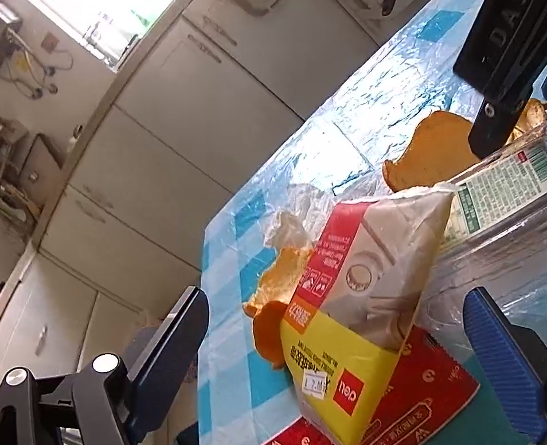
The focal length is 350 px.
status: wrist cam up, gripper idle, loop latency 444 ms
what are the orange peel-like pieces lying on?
They're lying on the light blue tabletop.
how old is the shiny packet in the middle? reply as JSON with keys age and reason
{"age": null, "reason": "can't tell its age from a photo"}
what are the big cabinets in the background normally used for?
They're normally used for storing things.
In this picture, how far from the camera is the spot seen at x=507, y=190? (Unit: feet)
0.4
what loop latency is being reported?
The reported loop latency is 444 ms.
